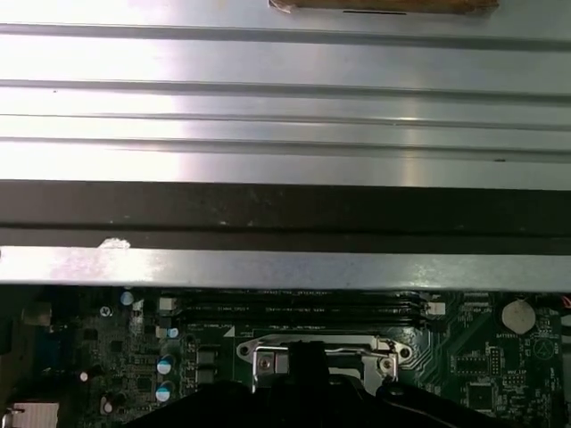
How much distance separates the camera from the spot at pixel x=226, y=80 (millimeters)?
It's 238 mm away.

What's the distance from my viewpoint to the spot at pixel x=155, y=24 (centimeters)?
It's about 24.0 cm away.

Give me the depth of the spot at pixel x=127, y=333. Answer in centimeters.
The camera is 20.6 cm from the spot at pixel x=127, y=333.

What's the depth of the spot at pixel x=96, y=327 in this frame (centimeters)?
Depth: 20.6 cm.

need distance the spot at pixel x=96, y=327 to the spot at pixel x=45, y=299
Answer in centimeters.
3.4 cm

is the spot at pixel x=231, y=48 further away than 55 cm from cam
No.

